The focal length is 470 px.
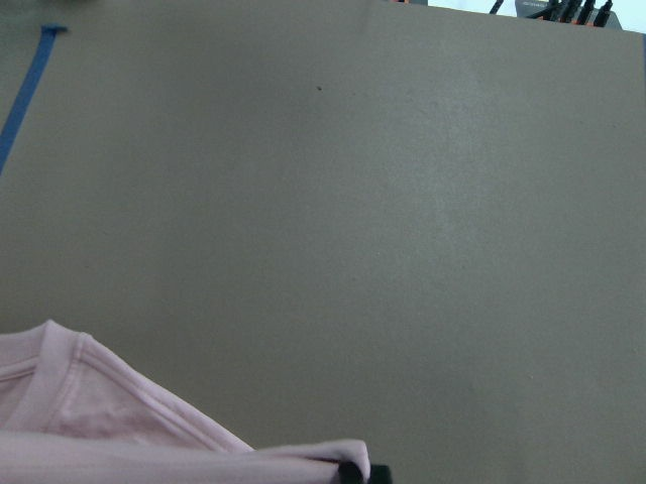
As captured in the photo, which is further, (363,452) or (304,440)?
(304,440)

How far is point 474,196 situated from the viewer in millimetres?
281

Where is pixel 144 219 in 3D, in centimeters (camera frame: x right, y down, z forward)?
(-10.5, -1.2, 27.4)

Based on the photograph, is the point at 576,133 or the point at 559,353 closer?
the point at 559,353

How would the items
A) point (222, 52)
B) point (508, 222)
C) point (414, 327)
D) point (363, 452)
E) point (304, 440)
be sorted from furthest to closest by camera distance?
point (222, 52) → point (508, 222) → point (414, 327) → point (304, 440) → point (363, 452)

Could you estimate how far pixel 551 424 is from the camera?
24.0 cm

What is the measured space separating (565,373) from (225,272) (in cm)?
19.3

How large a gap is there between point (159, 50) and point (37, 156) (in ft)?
0.340

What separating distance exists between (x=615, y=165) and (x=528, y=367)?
0.140 metres

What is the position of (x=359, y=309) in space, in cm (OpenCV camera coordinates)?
(2.0, 3.8, 25.7)

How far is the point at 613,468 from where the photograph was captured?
0.768 feet

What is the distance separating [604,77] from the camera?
30.9cm

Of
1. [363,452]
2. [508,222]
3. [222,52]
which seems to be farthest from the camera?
[222,52]

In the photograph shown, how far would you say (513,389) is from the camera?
0.246 metres

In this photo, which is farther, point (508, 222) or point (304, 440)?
point (508, 222)

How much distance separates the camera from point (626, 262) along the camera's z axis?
0.882 ft

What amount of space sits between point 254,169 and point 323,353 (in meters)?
0.117

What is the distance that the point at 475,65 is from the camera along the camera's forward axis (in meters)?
0.311

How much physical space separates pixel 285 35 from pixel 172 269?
175 millimetres

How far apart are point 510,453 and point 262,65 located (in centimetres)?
27.1

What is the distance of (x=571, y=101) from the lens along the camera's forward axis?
30.3cm

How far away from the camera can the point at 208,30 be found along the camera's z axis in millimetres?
318

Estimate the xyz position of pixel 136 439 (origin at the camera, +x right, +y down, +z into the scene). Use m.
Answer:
(-0.095, 0.100, 0.235)
